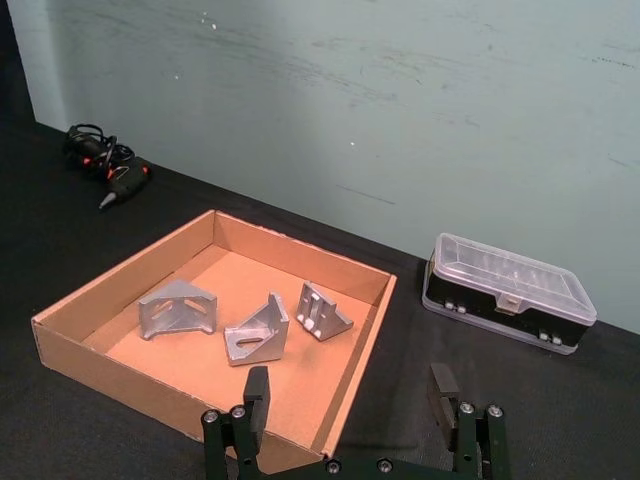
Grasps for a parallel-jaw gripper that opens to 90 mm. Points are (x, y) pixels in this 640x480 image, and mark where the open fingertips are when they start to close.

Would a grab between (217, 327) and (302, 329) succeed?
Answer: Yes

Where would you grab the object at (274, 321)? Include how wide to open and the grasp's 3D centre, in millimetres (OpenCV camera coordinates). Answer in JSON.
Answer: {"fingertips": [[260, 303], [279, 376]], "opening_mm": 78, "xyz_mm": [-39, 74, 304]}

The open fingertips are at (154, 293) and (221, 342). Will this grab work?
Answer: Yes

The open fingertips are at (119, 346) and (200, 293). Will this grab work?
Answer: Yes

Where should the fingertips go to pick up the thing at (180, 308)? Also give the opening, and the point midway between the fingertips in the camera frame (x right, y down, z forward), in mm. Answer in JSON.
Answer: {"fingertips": [[136, 315], [156, 342]], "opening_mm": 34, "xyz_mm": [-130, 66, 294]}

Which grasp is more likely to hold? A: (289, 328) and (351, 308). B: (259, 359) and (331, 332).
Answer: A

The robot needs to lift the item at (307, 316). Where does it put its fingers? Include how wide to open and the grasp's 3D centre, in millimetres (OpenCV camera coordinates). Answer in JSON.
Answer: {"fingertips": [[292, 301], [343, 335]], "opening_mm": 55, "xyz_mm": [-2, 66, 336]}

